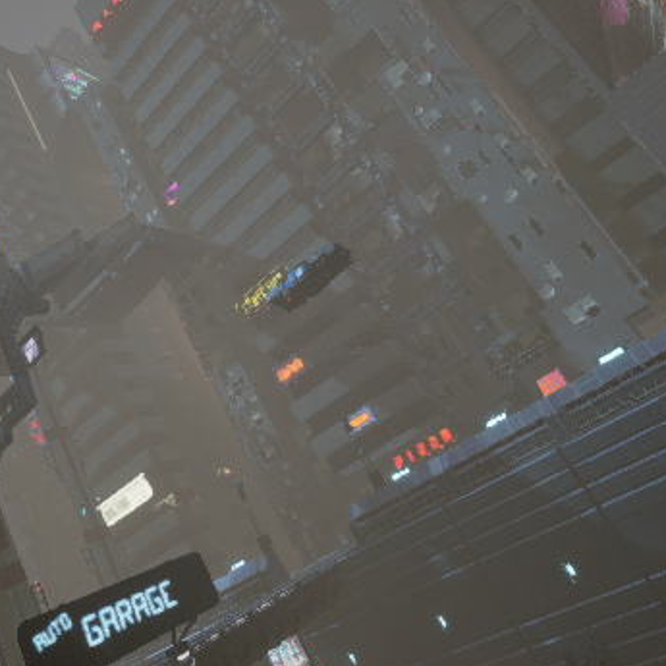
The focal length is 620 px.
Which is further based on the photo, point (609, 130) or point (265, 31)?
point (265, 31)

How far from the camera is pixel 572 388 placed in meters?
29.0

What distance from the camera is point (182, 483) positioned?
55845mm

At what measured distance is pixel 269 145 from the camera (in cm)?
4771

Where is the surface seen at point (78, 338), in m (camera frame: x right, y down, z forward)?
(-25.74, 0.59, 59.33)

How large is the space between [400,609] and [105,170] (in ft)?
207

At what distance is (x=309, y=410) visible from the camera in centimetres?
4493

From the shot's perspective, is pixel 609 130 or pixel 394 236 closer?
pixel 609 130

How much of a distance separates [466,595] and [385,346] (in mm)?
17159

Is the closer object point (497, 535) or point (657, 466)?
point (657, 466)

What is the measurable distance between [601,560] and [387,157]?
29.9m

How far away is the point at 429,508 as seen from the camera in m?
31.5

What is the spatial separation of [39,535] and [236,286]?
47.1 metres

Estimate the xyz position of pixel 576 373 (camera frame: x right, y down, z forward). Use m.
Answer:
(14.61, 2.55, 40.04)

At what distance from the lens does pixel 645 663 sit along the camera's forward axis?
2665cm

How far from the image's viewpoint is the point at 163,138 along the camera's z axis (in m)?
52.1

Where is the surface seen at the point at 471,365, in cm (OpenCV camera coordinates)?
(903, 225, 4286)

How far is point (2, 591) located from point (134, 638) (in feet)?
45.3

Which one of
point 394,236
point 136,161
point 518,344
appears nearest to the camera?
point 518,344

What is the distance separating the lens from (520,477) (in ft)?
95.1

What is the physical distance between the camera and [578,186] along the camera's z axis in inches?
1777

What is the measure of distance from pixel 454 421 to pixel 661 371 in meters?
15.4

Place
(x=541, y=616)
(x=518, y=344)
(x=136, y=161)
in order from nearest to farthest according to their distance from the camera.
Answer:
(x=541, y=616)
(x=518, y=344)
(x=136, y=161)
